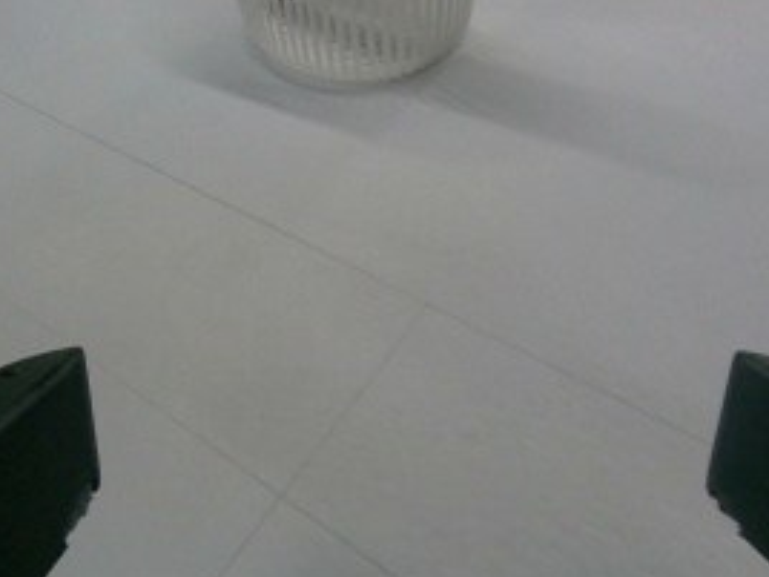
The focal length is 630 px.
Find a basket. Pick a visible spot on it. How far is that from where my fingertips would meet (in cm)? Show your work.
Where the fingertips would meet: pixel (392, 374), depth ≈ 11.2 cm
Basket: pixel (357, 35), depth ≈ 29.1 cm
Ahead = object depth - fingertip depth = 29.1 - 11.2 = 17.9 cm
Right of the fingertips ≈ -0.2 cm
Down from the fingertips ≈ -14.8 cm
Straight-line distance = sqrt(ahead^2 + right^2 + down^2) = sqrt(17.9^2 + (-0.2)^2 + (-14.8)^2) = 23.2 cm
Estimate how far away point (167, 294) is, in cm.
26.2
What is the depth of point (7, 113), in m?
0.343
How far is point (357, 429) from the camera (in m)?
0.221
